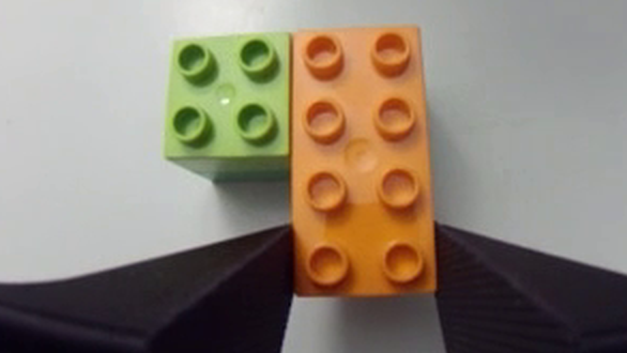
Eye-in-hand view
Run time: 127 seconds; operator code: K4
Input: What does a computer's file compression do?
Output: It makes files take up less storage space.
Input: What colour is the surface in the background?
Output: Light grey
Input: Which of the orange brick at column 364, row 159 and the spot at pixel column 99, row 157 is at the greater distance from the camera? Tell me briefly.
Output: Farther: the spot at pixel column 99, row 157
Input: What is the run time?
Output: 127 seconds
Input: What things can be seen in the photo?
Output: Orange brick, green brick, black gripper fingers
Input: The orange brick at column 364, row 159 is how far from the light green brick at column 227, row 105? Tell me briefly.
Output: ~1.4 in
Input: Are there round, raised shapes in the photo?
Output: Yes, there are
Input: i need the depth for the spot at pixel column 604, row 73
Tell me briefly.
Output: Around 5.7 in.
